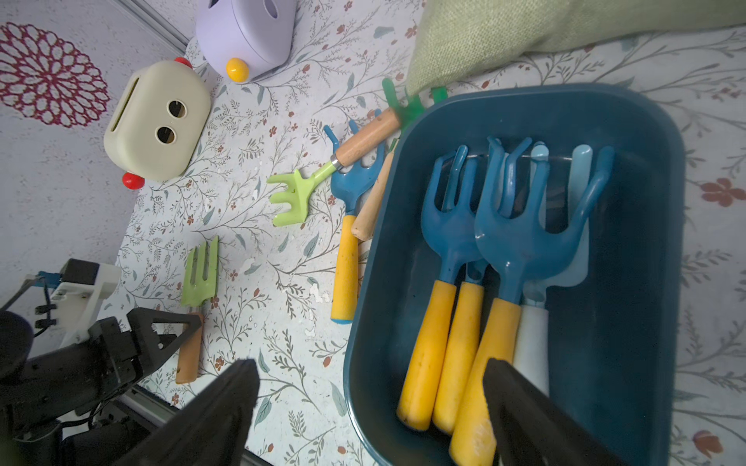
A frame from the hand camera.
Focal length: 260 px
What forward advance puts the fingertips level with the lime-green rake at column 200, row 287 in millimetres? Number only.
240
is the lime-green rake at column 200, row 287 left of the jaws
Yes.
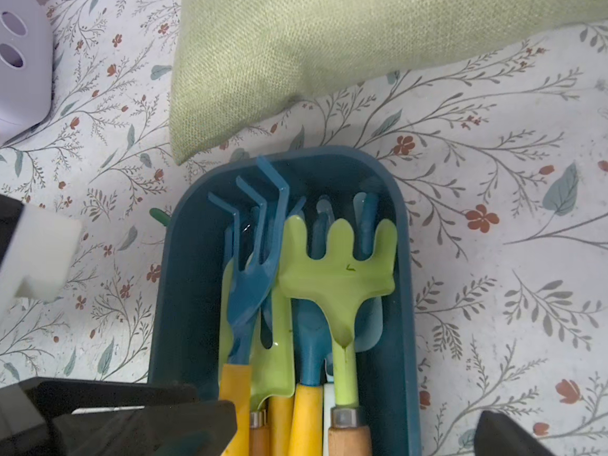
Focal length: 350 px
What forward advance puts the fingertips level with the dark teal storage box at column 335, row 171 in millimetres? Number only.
159
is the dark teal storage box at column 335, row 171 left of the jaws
No.
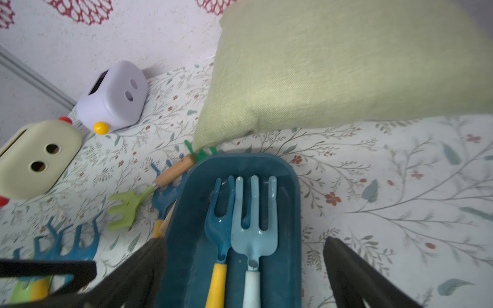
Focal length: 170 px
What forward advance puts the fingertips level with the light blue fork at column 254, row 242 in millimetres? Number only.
90
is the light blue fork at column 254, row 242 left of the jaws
No.
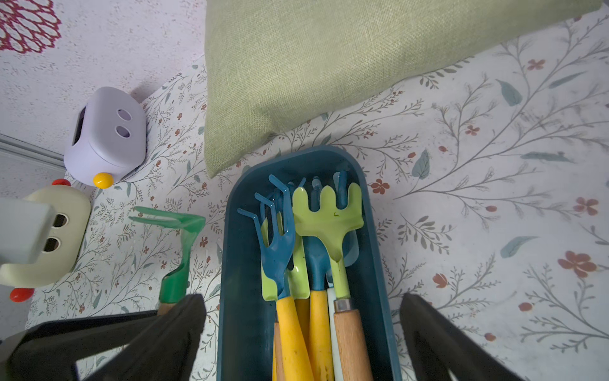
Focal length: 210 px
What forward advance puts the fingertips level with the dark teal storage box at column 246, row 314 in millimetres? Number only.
90
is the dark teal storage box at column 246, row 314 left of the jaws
Yes.
